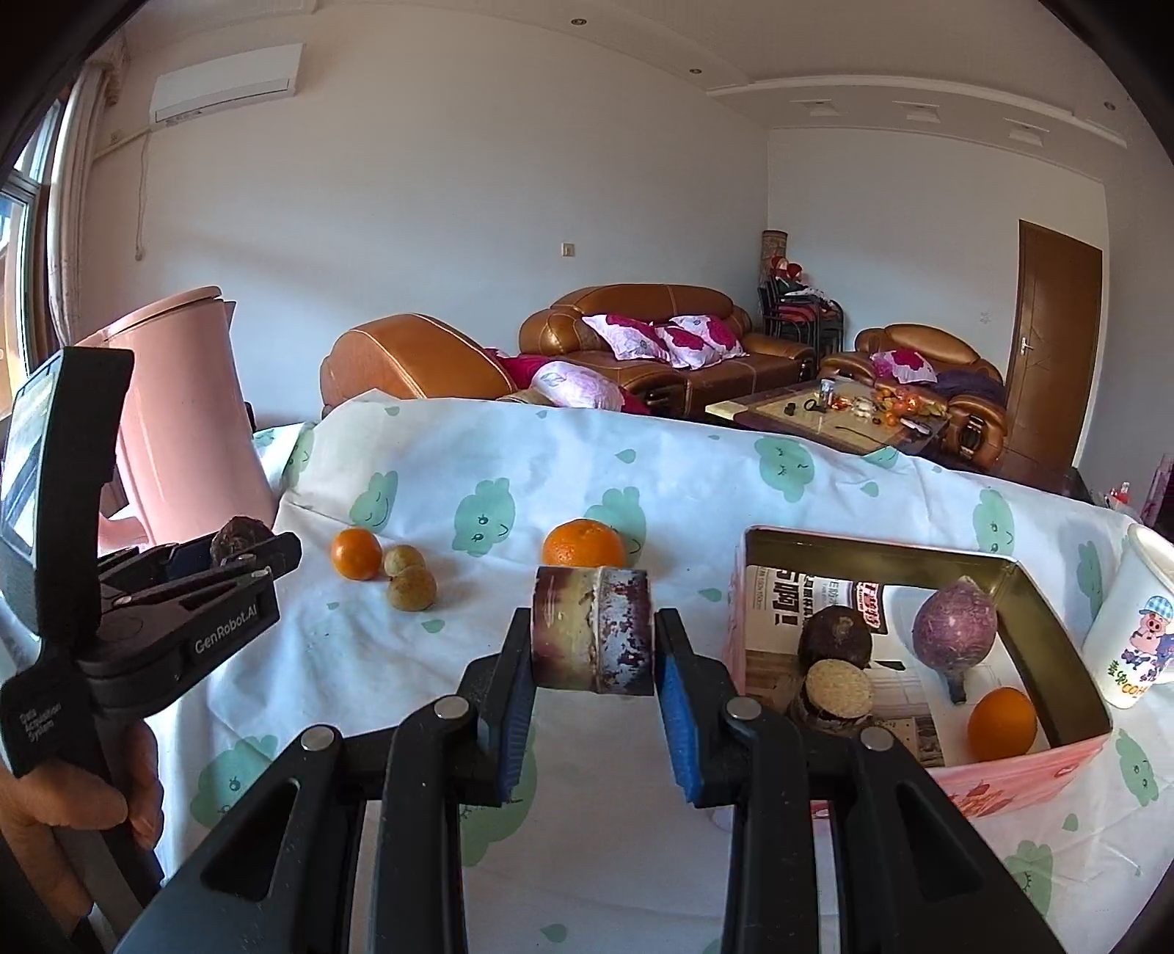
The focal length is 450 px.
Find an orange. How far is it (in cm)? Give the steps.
Position in the image: (580, 541)
Edges: (545, 540), (623, 545)
Apparent size = √((623 - 545)² + (545 - 540)²) = 78 px
Real size ≈ 4.5 cm
Distance from the camera = focal length · real size / apparent size = 450 · 4.5 / 78 = 26.0 cm
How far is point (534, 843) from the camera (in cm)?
13.0
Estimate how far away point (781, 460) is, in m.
0.290
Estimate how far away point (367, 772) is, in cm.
6.2
